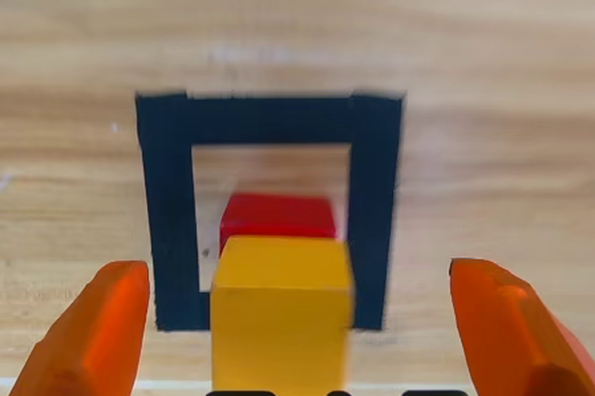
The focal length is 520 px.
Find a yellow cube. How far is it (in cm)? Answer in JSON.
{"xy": [280, 319], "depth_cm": 14.2}
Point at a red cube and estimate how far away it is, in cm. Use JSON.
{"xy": [278, 215], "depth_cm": 20.1}
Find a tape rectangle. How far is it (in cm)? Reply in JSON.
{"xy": [164, 213], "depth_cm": 21.5}
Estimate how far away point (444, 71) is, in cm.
19.3
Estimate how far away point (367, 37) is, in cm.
19.0
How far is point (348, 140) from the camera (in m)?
0.203
